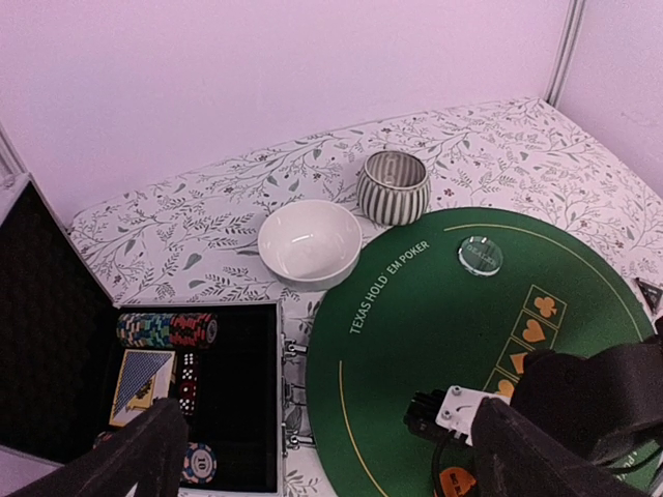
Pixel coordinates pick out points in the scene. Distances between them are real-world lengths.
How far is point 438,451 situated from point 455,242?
294 millimetres

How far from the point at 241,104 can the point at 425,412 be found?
1.678ft

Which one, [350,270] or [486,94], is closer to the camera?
[350,270]

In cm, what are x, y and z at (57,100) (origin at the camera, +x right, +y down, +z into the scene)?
(-40.0, -21.1, 38.6)

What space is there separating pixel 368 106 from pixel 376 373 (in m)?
0.49

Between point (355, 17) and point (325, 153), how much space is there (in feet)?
0.79

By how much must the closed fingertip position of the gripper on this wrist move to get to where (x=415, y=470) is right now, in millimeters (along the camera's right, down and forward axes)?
(83, 163, 187)

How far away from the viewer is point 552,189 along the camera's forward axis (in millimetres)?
528

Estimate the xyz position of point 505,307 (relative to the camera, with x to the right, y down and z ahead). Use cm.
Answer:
(21.5, 7.7, 39.0)

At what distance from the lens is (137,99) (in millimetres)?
452

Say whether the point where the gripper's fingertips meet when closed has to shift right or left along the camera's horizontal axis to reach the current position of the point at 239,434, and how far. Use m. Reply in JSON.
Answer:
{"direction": "left", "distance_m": 0.086}

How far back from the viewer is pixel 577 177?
1.812 feet

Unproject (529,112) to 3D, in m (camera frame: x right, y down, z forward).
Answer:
(0.479, -0.313, 0.708)

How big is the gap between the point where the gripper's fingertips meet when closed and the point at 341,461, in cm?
24.7

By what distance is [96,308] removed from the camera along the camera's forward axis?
33.9 cm

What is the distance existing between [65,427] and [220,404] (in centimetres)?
16.7

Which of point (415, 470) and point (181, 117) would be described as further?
point (181, 117)

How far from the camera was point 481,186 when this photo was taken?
0.53m

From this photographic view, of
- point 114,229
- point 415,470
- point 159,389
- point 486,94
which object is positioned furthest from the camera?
point 486,94

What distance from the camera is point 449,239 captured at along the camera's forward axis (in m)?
0.46

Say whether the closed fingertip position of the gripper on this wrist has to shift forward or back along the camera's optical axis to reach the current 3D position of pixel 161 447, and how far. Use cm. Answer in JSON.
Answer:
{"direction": "back", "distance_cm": 1.7}

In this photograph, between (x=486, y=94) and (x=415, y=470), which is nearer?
(x=415, y=470)

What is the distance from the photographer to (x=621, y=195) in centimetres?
52.2

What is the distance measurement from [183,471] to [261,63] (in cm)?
54.3

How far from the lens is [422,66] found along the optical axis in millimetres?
606

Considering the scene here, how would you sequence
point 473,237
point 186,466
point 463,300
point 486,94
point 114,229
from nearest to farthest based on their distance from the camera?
point 186,466 → point 463,300 → point 473,237 → point 114,229 → point 486,94

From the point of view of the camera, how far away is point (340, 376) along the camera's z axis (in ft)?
1.13
